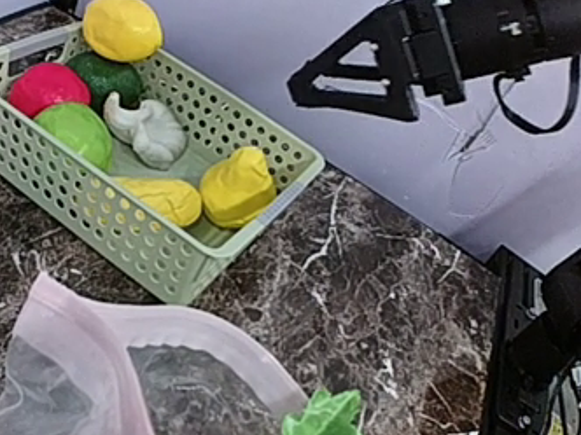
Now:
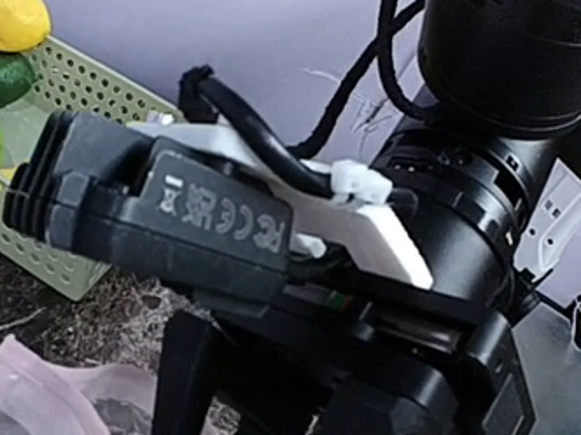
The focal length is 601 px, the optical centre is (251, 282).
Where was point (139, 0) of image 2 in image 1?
[243, 18]
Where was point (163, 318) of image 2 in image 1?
[264, 331]
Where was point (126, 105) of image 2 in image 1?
[233, 122]
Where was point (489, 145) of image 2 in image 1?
moved
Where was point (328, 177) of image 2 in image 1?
moved
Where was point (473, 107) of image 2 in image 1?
moved
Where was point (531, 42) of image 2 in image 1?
moved
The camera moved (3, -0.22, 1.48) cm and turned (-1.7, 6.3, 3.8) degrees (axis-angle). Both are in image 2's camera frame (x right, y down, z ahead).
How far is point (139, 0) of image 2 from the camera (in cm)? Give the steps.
In image 1: (243, 18)
Lens distortion: too large to triangulate
Estimated depth: about 70.6 cm
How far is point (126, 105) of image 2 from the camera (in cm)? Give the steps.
In image 1: (233, 122)
Lens distortion: too large to triangulate
Estimated depth: about 56.6 cm
